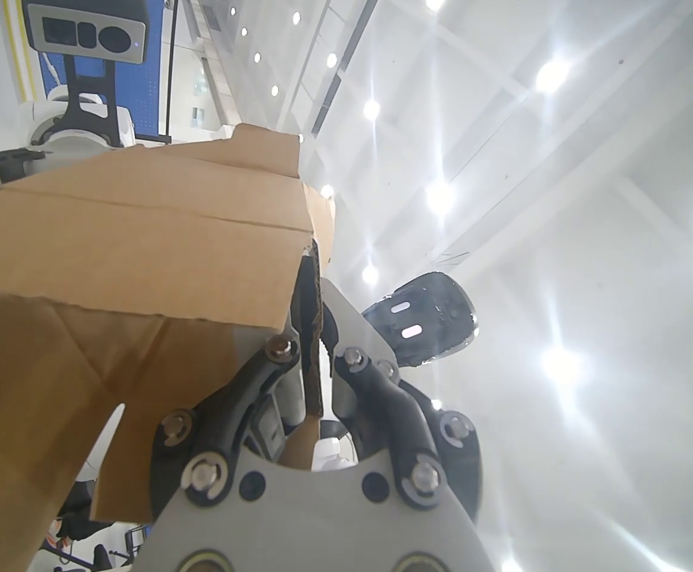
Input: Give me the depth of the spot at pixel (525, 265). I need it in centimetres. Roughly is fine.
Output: 404
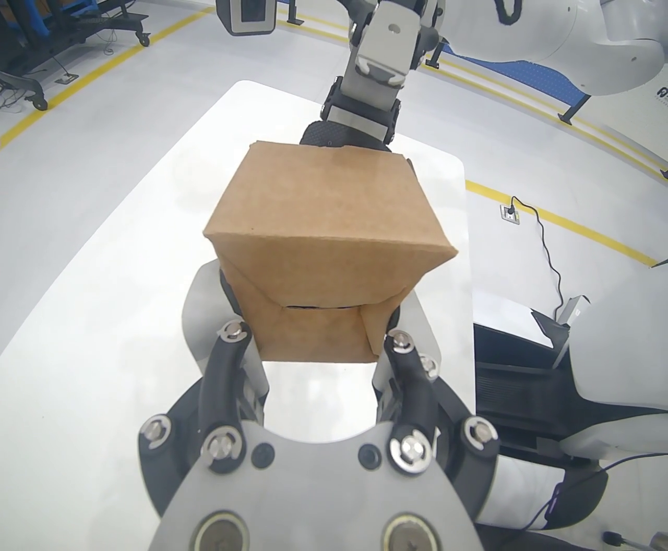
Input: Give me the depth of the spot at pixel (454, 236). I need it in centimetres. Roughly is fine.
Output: 49
